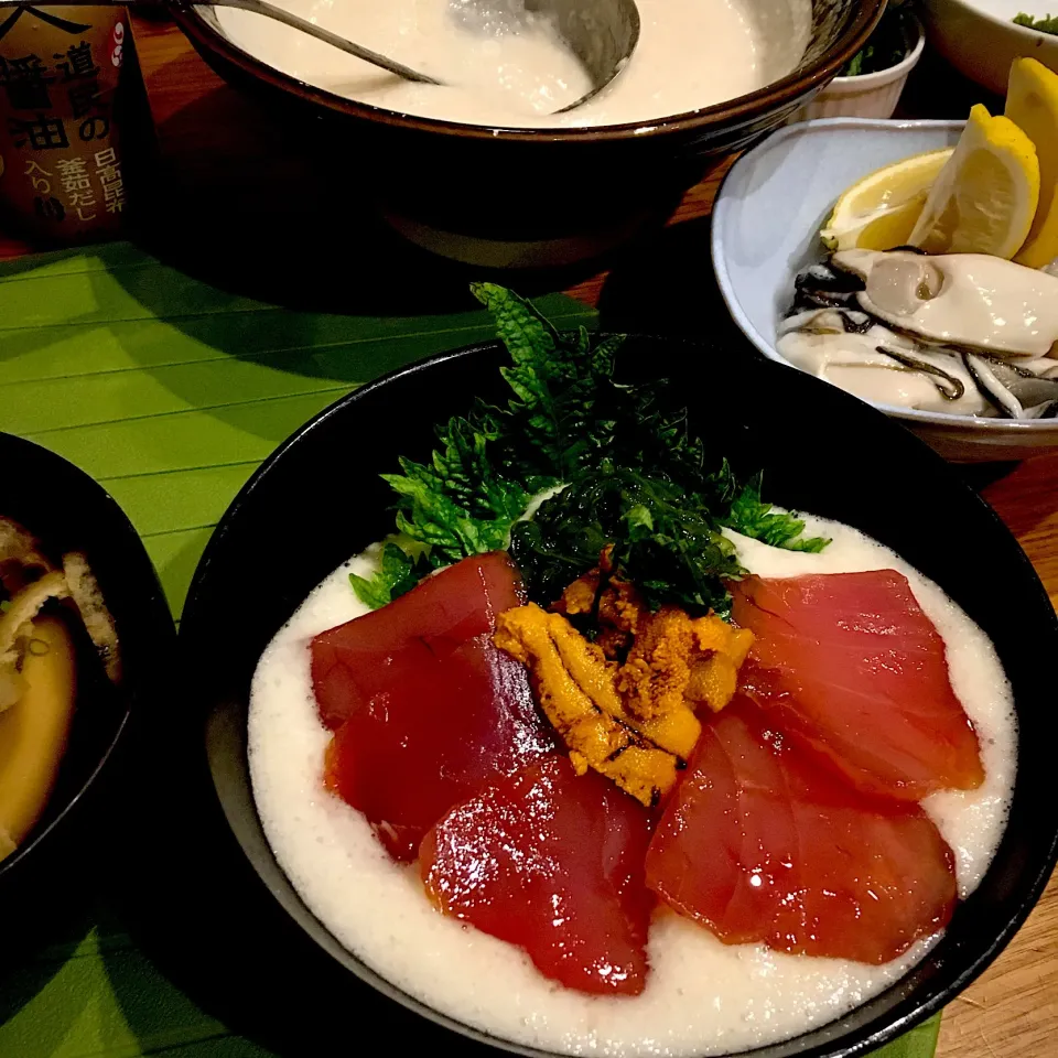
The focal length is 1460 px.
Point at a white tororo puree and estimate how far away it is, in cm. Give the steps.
Position in the image: (679, 951)
Edge pixels: (288, 874), (993, 846)
Apparent span = √((993 - 288)² + (874 - 846)²) = 706 px
Real span ≈ 12.5 cm
Depth = focal length × real span / apparent span = 1460 × 12.5 / 706 = 25.8 cm
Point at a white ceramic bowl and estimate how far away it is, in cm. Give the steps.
Position in the image: (864, 90)
Edge pixels: (788, 123), (921, 56)
Apparent span = √((921 - 788)² + (123 - 56)²) = 149 px
Real span ≈ 4.3 cm
Depth = focal length × real span / apparent span = 1460 × 4.3 / 149 = 42.1 cm
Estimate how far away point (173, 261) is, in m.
0.39
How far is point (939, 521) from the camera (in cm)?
30.0
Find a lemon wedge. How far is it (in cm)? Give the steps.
Position in the image: (982, 192)
Edge pixels: (953, 252), (1014, 123)
Apparent span = √((1014 - 953)² + (252 - 123)²) = 143 px
Real span ≈ 3.5 cm
Depth = focal length × real span / apparent span = 1460 × 3.5 / 143 = 35.7 cm
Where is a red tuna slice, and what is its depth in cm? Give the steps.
Position in the image: (796, 852)
Edge pixels: (672, 797), (948, 918)
Apparent span = √((948 - 672)² + (918 - 797)²) = 301 px
Real span ≈ 5.3 cm
Depth = focal length × real span / apparent span = 1460 × 5.3 / 301 = 25.7 cm
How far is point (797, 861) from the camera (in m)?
0.26
